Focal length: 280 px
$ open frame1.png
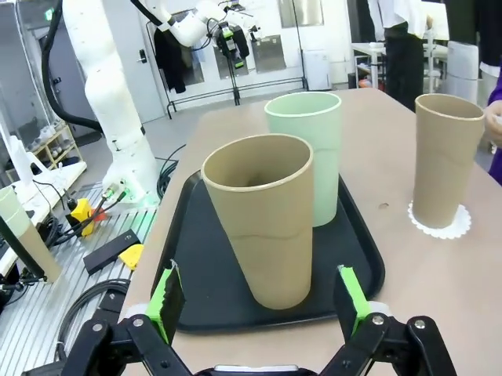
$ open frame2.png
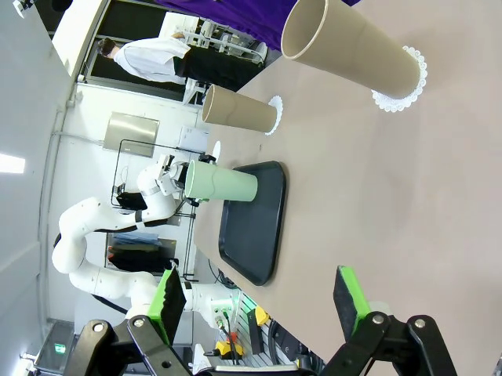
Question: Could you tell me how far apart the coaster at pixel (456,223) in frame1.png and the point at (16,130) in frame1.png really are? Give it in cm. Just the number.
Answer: 347.3

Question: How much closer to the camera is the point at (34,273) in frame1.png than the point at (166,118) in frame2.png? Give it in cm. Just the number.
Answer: 390.5

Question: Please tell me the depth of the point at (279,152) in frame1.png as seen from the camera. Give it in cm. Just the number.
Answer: 24.7

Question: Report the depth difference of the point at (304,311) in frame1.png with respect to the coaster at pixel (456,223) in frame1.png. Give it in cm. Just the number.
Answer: -5.1

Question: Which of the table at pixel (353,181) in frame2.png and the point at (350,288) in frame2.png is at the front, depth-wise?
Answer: point at (350,288) in frame2.png

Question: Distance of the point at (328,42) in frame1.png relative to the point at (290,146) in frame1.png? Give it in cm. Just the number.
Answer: 419.9

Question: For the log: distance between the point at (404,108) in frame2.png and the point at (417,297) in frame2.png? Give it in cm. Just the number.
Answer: 22.4

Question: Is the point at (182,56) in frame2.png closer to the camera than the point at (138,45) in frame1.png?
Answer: yes

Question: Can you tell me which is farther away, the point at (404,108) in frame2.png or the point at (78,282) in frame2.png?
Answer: point at (78,282) in frame2.png

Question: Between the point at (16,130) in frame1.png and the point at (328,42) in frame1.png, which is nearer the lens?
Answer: point at (16,130) in frame1.png

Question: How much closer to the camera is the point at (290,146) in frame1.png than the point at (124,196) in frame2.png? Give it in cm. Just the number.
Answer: 360.3

